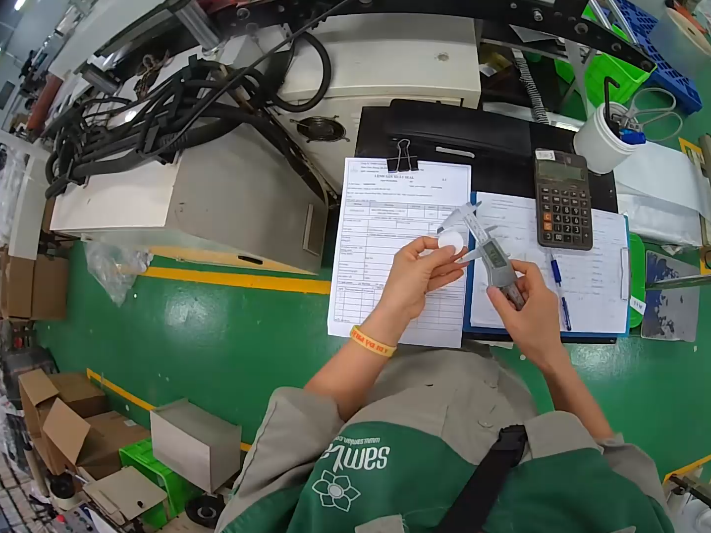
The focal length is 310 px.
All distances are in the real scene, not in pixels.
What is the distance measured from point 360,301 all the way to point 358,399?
0.562 feet

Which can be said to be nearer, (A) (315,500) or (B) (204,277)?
(A) (315,500)

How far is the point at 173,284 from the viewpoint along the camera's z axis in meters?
1.57

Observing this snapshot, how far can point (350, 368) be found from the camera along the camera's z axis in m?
0.34

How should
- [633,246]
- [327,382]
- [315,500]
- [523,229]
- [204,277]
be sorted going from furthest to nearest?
1. [204,277]
2. [633,246]
3. [523,229]
4. [327,382]
5. [315,500]

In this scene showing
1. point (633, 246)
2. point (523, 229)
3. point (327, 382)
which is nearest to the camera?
point (327, 382)

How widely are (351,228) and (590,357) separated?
129.9 cm

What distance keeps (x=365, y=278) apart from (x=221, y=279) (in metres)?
1.16

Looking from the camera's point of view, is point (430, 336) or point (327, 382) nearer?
point (327, 382)

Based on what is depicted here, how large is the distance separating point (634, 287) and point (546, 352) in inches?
30.67

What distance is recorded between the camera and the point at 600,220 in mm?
402

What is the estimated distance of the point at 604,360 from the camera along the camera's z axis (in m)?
1.02

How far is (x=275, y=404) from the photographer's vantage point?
0.981 feet

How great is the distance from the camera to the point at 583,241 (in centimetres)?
39.7

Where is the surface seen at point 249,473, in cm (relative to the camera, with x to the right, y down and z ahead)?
(-9.1, 16.5, 19.6)

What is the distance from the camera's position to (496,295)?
13.52 inches

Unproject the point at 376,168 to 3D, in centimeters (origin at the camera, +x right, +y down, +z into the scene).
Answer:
(3.2, -16.2, 48.9)

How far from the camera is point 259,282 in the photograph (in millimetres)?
1357

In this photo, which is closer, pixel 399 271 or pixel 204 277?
pixel 399 271

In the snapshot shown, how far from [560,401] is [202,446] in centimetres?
128.0

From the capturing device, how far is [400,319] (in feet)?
1.11

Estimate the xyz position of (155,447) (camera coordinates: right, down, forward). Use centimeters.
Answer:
(-107.3, 91.0, 112.2)

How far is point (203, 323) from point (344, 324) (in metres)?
1.29
